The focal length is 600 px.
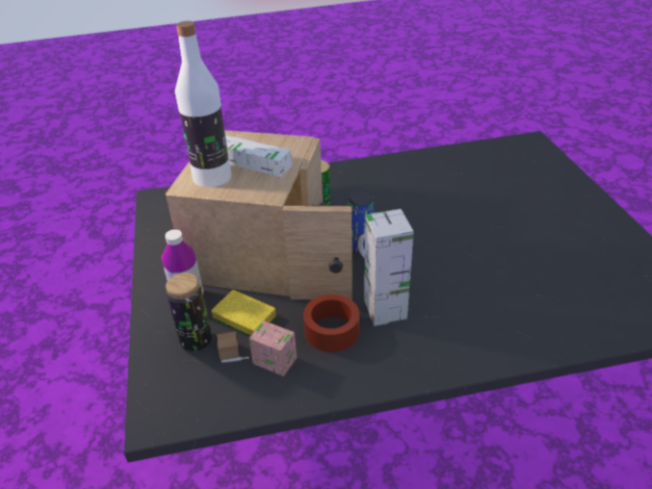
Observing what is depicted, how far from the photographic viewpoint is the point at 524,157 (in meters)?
1.626

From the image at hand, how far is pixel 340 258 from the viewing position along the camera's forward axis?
3.780 feet

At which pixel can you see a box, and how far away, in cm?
(273,347), 104.3 cm

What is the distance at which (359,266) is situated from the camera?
4.287 ft

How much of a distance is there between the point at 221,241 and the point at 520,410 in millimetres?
1354

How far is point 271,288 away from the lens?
1238mm

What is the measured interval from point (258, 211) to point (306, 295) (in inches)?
8.34

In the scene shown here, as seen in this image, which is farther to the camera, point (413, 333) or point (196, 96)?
point (413, 333)

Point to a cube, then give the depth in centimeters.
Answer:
(227, 346), 109.5 centimeters

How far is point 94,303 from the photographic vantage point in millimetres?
2524

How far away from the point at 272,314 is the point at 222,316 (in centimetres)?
9.5

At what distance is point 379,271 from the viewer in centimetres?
108.4

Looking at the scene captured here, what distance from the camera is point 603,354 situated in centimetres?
110.1

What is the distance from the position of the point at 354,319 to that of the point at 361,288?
14.3 cm

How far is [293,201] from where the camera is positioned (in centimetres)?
140.6

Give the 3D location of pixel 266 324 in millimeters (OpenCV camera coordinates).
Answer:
(-108, 145, 1085)

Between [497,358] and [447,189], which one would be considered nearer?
[497,358]

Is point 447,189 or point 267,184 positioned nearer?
point 267,184

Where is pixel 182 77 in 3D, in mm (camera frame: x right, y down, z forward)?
(-248, -289, 1035)
